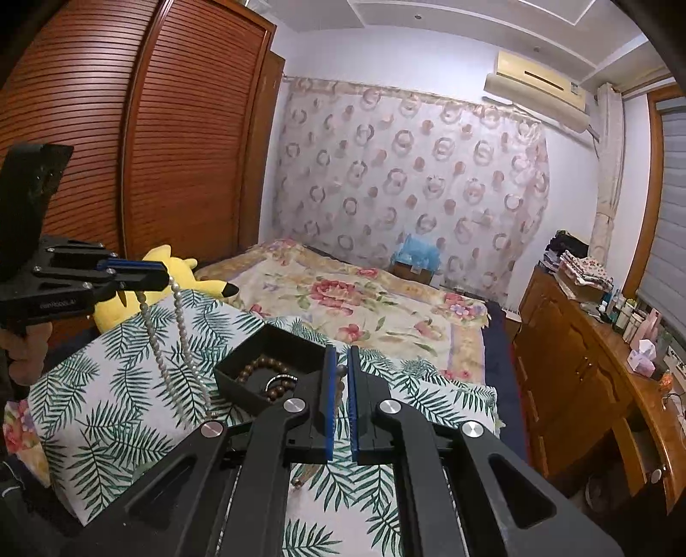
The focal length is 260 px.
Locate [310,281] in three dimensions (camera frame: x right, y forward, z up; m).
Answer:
(-0.157, 1.334, 0.039)

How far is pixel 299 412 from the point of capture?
75 mm

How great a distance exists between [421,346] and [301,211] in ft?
5.73

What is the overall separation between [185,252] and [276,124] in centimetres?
165.9

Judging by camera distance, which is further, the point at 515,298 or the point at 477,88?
the point at 515,298

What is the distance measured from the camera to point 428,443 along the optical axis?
0.198ft

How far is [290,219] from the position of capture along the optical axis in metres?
2.37

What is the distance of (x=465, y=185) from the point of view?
1.76 meters

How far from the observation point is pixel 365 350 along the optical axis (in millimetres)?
896

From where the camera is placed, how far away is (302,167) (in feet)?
7.00

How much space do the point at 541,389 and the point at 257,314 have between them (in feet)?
5.24

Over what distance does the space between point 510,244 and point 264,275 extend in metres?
1.79

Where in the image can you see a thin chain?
(339, 386)

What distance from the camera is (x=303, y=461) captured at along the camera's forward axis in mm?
67

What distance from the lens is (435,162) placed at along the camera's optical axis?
5.835 feet

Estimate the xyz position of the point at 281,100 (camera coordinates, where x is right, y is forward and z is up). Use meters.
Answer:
(-0.554, 1.950, 1.748)

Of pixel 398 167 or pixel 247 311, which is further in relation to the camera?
pixel 398 167

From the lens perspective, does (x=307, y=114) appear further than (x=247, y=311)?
Yes

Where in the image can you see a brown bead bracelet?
(257,368)
